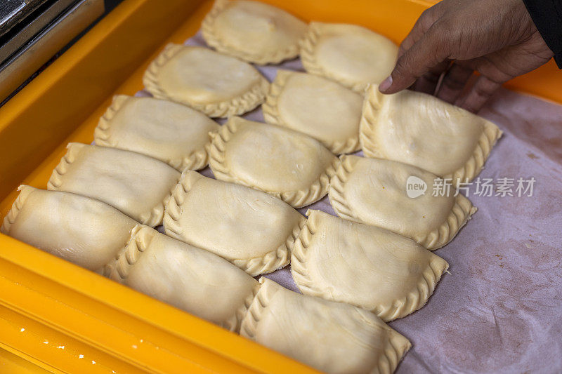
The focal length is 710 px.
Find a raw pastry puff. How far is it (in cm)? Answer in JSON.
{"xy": [364, 266], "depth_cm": 55.7}
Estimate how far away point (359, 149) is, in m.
0.664
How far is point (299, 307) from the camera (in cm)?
53.6
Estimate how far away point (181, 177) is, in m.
0.609
